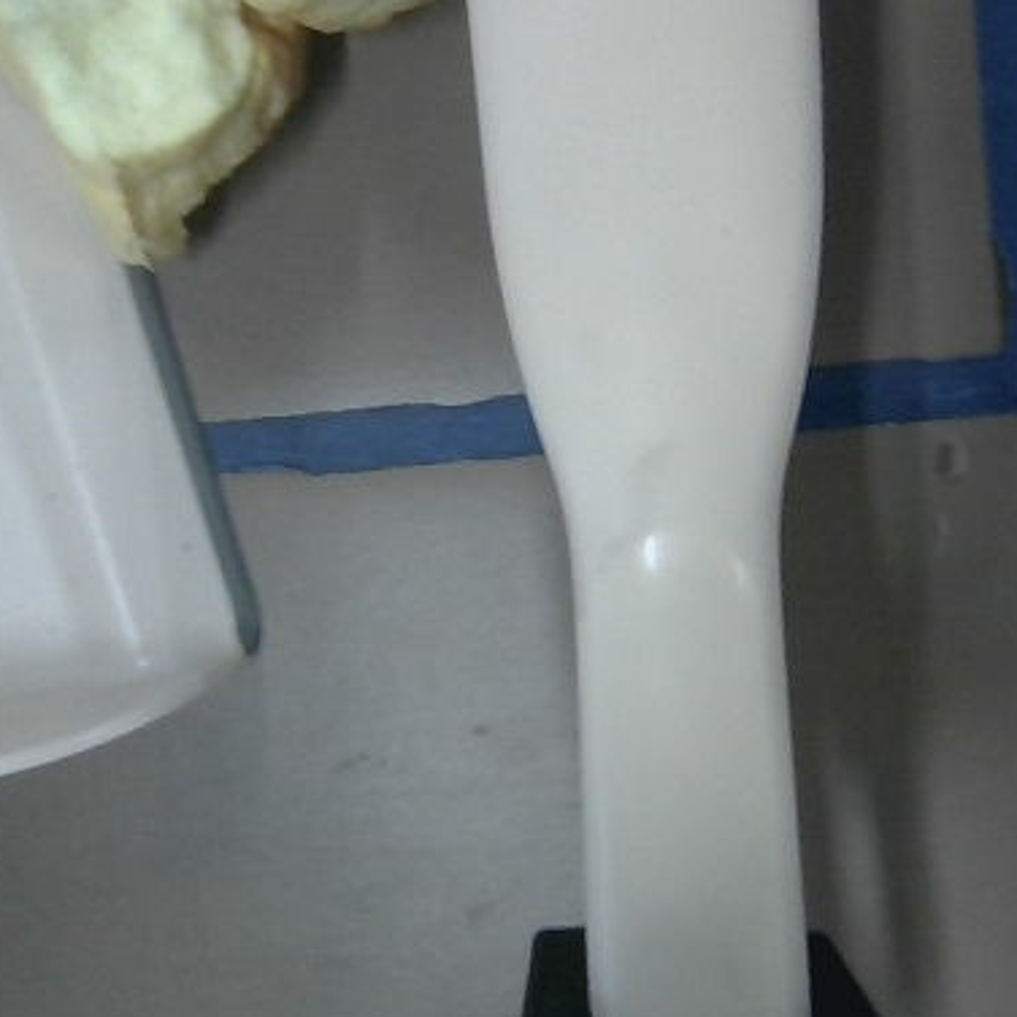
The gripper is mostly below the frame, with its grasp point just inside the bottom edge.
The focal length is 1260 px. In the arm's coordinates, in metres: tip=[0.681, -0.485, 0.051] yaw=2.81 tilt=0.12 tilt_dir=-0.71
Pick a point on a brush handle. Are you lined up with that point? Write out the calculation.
Brush handle: pixel (645, 36)
Spot straight below the gripper: (685, 1009)
Offset right in the image ≈ -0.002 m
Offset up in the image ≈ 0.113 m
Image right, in the arm's axes = (cos(yaw), sin(yaw)) = (cos(2.81), sin(2.81)) = (-0.946, 0.326)
Image up, in the arm's axes = (-sin(yaw), cos(yaw)) = (-0.326, -0.946)
Move = offset right * image right + offset up * image up = -0.002 * (-0.946, 0.326) + 0.113 * (-0.326, -0.946) = (-0.035, -0.108) m
New position = tip + move = (0.681, -0.485) + (-0.035, -0.108) = (0.646, -0.593) m
Distance to move = sqrt((-0.035)^2 + (-0.108)^2) = 0.114 m
Lined up (within 0.02 m)? 0.114 >= 0.02, so no
